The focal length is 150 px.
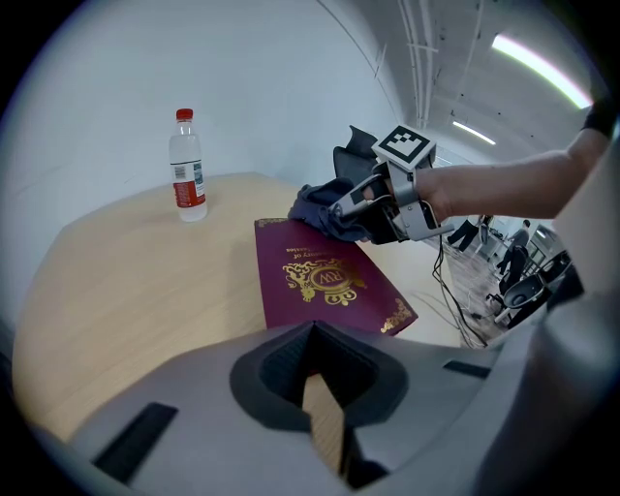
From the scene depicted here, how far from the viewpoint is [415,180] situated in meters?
0.14

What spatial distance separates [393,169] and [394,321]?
6.91 inches

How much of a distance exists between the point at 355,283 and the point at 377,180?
14.2 cm

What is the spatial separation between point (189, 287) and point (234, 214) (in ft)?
0.72

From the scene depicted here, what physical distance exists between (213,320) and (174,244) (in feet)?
0.58

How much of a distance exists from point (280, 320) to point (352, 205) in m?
0.17

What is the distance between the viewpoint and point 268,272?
14.9cm

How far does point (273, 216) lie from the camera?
354mm

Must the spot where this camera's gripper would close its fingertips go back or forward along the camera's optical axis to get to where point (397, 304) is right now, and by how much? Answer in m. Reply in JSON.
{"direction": "forward", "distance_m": 0.032}

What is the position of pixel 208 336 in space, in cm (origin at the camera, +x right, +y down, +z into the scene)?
(-10.5, 9.1, 12.0)

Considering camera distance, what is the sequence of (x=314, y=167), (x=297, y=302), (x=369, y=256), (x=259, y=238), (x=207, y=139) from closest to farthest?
(x=297, y=302)
(x=259, y=238)
(x=369, y=256)
(x=207, y=139)
(x=314, y=167)

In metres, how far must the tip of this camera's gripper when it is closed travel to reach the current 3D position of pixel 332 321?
0.03

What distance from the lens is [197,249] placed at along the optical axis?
0.696 ft

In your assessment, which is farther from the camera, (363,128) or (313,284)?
(363,128)

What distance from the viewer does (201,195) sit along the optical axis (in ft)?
0.85

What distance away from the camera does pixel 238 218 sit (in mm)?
317

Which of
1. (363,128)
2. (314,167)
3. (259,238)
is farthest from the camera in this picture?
(363,128)

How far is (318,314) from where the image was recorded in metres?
0.12

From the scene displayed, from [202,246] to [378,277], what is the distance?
28.0 cm

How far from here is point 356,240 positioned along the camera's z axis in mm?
219

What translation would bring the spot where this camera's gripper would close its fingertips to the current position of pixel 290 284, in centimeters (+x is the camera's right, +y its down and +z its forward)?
(-2.8, -1.8, 3.2)

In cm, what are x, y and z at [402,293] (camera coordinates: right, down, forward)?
(16.0, 7.6, 22.3)

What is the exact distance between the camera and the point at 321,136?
1087mm

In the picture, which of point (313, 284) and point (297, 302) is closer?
point (297, 302)

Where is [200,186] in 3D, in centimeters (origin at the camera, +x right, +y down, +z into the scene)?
(-22.8, -13.1, 24.8)

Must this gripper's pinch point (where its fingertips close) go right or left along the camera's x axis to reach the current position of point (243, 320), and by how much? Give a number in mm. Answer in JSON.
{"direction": "left", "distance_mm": 82}
